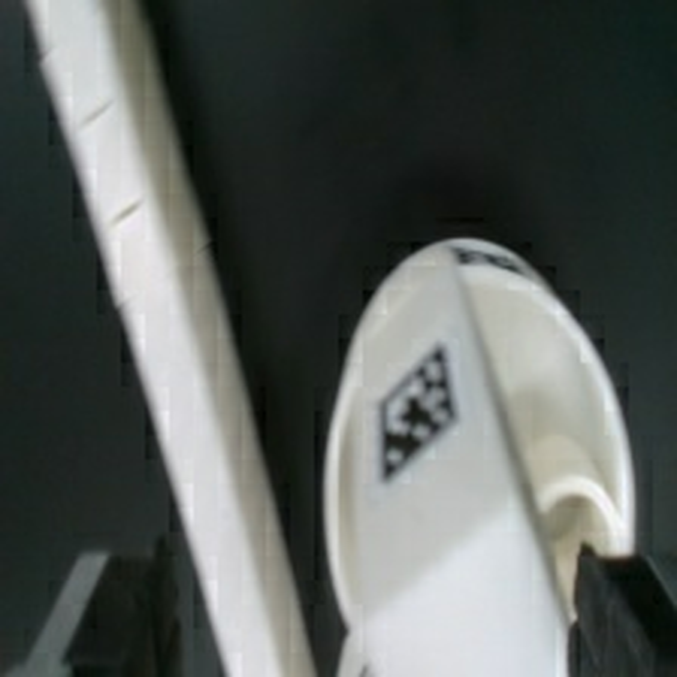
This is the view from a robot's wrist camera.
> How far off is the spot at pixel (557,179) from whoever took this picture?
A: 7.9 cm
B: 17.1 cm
B
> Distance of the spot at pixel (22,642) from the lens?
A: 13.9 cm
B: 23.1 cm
B
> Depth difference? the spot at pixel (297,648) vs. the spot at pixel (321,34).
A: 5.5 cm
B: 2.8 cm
B
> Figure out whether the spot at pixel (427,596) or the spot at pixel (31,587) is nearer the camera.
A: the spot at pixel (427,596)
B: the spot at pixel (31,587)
A
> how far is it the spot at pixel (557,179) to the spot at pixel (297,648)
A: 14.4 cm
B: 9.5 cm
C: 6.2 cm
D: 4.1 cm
A
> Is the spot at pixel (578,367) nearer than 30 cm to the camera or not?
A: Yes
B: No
A
